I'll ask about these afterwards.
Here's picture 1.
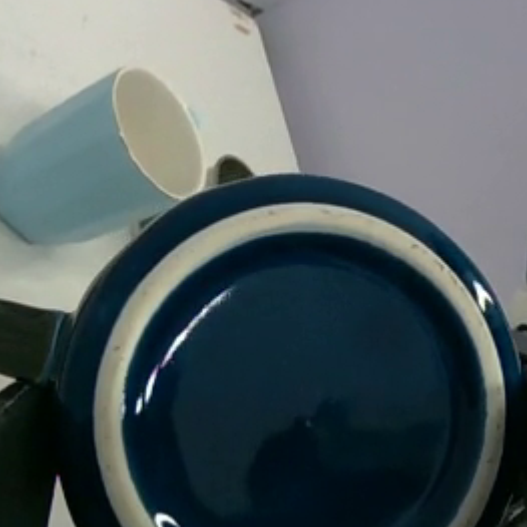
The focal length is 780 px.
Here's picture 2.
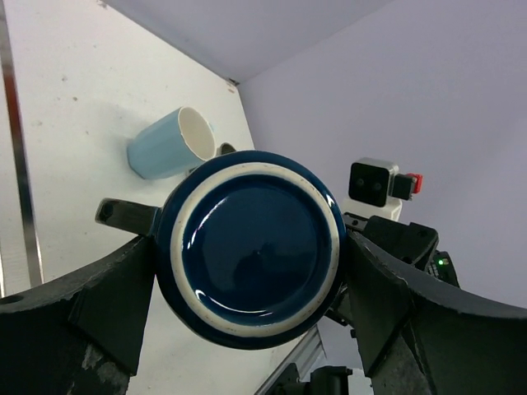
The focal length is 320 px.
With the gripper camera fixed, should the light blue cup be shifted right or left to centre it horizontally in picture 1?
right
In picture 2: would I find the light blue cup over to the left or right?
left
